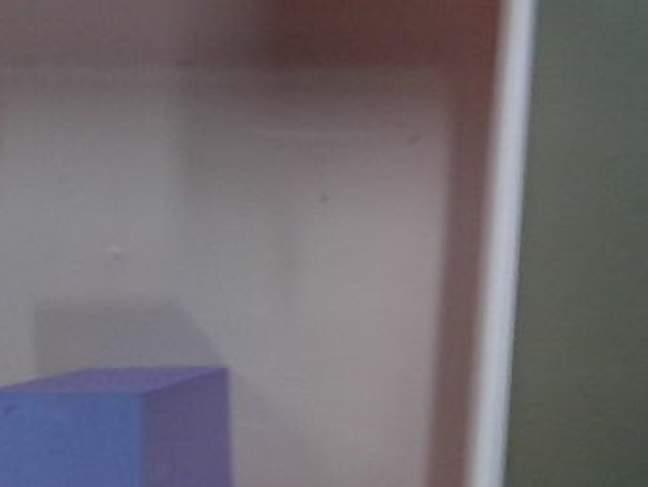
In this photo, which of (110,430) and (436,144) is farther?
(436,144)

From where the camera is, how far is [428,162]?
1.038ft

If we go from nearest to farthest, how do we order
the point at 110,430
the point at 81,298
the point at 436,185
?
the point at 110,430
the point at 436,185
the point at 81,298

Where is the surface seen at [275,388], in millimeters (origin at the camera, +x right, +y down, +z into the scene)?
(-18, 54, 335)

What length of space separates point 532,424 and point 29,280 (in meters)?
0.204

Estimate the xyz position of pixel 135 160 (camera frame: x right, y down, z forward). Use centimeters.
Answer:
(-7.2, -3.2, 35.5)

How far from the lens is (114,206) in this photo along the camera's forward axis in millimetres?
358

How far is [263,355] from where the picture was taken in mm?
336

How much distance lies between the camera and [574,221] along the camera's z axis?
30.1cm

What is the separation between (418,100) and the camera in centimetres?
31.8

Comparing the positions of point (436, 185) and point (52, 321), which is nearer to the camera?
point (436, 185)

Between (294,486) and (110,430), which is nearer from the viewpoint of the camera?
(110,430)

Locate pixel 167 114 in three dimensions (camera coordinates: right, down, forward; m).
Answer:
(-0.059, -0.050, 0.351)

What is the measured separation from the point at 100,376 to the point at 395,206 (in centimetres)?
12.3

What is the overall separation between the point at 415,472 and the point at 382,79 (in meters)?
0.142

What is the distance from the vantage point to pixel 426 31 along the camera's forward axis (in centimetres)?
31.7

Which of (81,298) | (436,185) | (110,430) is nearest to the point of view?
(110,430)

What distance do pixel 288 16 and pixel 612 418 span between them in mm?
188

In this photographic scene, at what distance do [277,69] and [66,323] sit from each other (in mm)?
130

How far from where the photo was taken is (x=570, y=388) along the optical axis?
11.81 inches

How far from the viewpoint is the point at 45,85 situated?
1.209 ft

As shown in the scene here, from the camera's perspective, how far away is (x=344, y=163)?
32.7 cm
